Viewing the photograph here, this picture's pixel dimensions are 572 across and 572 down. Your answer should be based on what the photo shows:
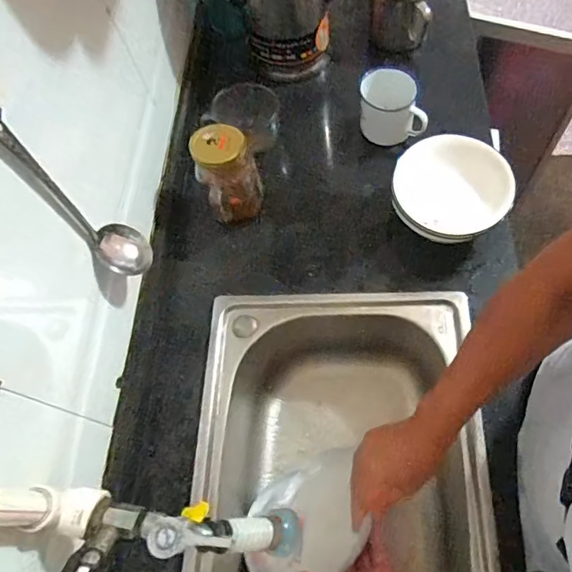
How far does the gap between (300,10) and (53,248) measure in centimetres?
53.6

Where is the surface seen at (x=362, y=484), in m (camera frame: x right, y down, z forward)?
(0.088, 0.216, 0.521)

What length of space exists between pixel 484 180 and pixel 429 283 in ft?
0.563

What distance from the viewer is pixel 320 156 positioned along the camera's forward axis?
0.778 metres

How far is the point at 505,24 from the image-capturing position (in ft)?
3.027

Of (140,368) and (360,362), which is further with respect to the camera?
(360,362)

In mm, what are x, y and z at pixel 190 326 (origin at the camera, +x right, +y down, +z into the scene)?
(-124, 55, 699)

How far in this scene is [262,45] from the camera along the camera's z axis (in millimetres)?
828

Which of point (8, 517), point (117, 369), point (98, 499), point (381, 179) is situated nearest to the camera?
point (8, 517)

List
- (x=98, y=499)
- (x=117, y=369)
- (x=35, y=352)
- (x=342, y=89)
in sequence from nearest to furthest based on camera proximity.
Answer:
(x=98, y=499) < (x=117, y=369) < (x=35, y=352) < (x=342, y=89)

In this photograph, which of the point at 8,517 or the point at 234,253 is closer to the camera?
the point at 8,517

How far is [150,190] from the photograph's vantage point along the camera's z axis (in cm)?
72.7

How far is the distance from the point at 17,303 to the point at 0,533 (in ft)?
1.234

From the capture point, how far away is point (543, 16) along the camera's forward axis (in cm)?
174.2

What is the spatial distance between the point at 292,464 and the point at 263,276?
292mm

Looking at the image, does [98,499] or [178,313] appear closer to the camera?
[98,499]

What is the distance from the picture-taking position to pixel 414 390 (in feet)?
2.500

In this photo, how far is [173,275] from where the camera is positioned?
708 mm

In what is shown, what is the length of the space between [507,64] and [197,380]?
872 mm

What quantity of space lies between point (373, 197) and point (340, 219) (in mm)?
66

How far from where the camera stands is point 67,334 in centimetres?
69.3

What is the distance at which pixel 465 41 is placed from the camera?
37.28 inches

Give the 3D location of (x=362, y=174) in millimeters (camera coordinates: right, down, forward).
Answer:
(130, -181, 767)
